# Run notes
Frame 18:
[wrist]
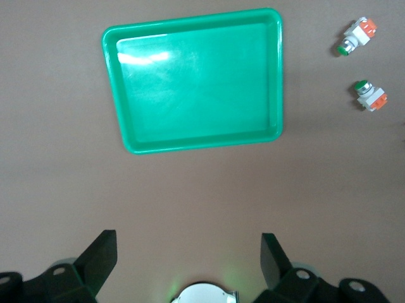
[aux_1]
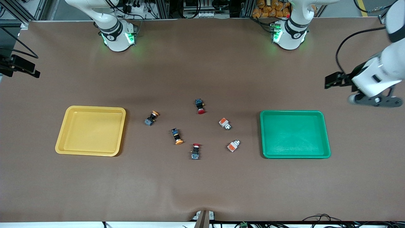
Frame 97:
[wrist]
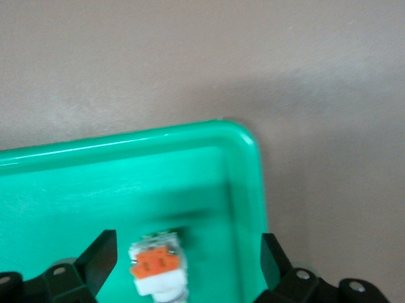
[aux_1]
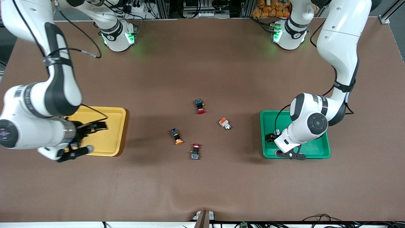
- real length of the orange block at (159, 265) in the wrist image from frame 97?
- 0.035 meters
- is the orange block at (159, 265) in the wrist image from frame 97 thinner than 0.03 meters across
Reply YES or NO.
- YES
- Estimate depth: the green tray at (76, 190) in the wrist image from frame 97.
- 0.197 meters
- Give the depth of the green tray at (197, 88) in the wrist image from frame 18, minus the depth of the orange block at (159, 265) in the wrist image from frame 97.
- 0.326 meters
